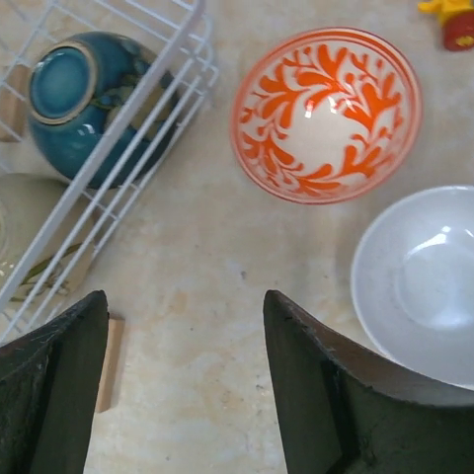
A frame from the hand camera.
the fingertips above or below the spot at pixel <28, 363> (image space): Above.
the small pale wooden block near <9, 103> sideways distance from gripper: Left by 18 cm.
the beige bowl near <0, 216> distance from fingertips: 21 cm.
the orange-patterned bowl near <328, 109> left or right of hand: Right.
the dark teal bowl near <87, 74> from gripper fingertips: 20 cm.
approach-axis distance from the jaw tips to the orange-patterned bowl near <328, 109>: 19 cm.
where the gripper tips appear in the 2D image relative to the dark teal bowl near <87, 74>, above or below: Below.
